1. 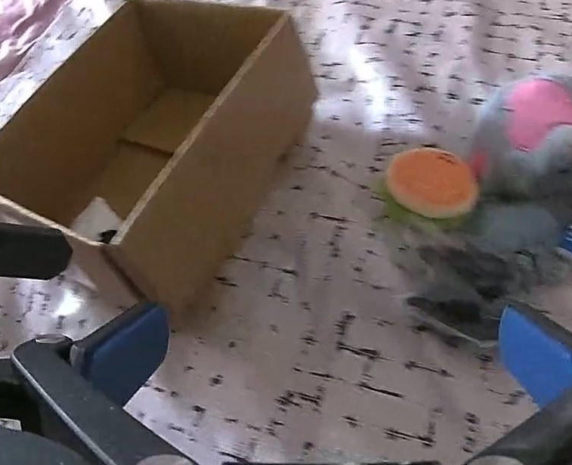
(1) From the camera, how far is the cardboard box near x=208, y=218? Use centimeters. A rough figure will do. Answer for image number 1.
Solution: 33 cm
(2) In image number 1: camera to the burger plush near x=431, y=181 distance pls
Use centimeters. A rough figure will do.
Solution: 34 cm
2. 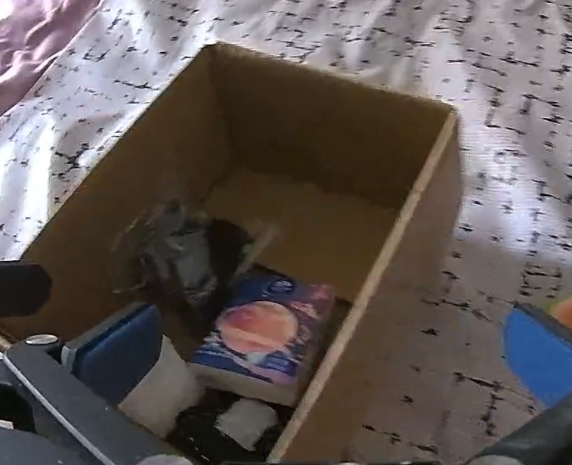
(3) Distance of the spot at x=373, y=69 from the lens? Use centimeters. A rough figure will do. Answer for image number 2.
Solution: 42 cm
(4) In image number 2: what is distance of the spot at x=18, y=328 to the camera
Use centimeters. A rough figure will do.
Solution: 26 cm
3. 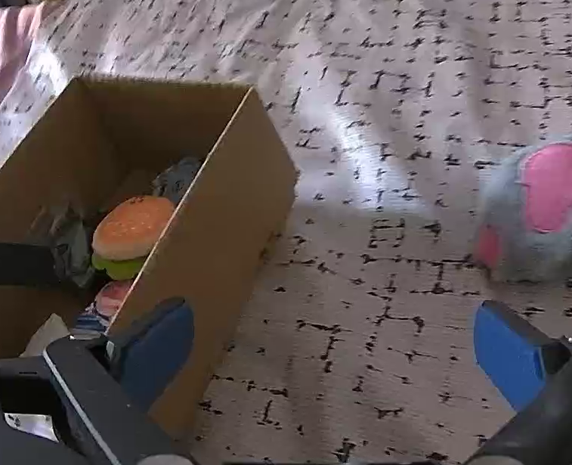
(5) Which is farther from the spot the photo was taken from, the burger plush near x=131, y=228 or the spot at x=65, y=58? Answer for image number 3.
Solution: the spot at x=65, y=58
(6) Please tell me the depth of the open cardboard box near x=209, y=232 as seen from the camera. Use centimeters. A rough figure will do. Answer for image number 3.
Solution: 29 cm
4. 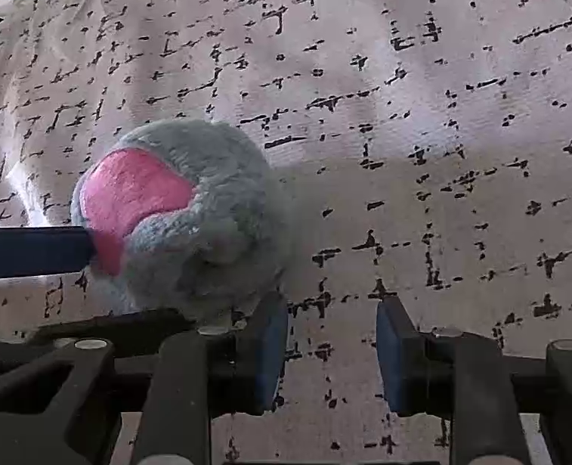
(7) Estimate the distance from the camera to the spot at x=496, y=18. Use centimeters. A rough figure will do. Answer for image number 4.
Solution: 23 cm
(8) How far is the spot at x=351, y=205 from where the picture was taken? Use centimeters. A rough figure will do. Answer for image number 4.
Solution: 24 cm
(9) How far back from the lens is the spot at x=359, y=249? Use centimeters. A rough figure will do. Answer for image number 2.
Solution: 33 cm
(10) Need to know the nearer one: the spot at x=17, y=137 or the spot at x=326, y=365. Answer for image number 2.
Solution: the spot at x=326, y=365
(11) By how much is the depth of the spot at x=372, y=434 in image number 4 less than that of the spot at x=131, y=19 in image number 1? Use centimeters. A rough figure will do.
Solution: 23 cm
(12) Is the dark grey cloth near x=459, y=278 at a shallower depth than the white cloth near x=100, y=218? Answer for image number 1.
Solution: yes
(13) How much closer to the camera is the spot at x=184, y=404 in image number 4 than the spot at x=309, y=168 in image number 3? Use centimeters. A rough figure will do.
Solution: 33 cm
